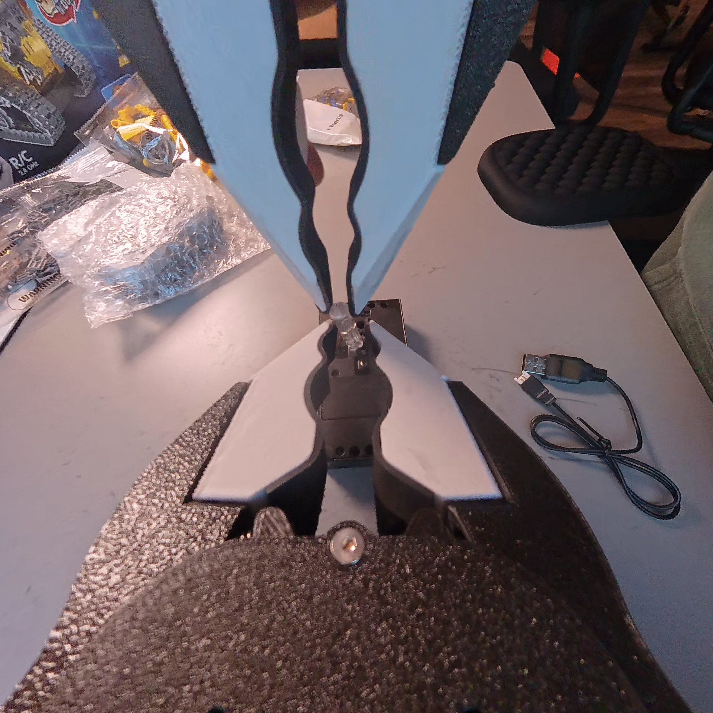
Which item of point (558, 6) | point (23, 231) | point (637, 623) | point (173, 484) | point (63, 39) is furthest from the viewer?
point (558, 6)

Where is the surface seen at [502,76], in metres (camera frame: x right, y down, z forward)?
(0.202, -0.389, 0.415)

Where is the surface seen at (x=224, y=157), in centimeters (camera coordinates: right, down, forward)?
(-3.5, -5.3, 8.0)

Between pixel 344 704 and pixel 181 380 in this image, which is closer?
pixel 344 704

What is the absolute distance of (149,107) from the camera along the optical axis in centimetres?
33.0

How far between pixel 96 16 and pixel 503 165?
1.622 ft

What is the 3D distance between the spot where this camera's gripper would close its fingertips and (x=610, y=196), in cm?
27.1

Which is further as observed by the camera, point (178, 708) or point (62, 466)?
point (62, 466)

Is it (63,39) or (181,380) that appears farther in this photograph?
(63,39)

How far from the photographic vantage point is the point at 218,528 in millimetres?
58

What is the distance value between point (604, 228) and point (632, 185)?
0.143 feet

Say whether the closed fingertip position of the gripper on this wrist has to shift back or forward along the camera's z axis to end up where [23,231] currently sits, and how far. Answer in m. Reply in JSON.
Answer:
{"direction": "forward", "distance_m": 0.117}

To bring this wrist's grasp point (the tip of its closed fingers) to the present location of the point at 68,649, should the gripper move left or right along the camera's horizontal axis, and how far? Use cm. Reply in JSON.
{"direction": "left", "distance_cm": 4.0}

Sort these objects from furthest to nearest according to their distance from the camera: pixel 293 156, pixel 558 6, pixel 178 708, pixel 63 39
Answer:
1. pixel 558 6
2. pixel 63 39
3. pixel 293 156
4. pixel 178 708

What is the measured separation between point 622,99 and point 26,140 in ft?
9.191

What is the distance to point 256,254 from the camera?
260 millimetres

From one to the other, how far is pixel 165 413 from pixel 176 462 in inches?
6.00

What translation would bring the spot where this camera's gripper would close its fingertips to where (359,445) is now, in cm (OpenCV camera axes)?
(0.1, 6.2, 0.6)

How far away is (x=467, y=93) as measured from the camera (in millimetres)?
66

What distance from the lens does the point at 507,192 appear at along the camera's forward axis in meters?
0.273

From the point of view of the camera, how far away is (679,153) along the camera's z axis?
46.98 inches

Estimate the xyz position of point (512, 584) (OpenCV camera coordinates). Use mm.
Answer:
(25, 36, 47)

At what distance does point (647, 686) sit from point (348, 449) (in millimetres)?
125

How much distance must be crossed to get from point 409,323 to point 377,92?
16.4 cm

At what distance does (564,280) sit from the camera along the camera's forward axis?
23.6 cm

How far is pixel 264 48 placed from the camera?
0.064 meters

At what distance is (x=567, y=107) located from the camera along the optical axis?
0.870 m
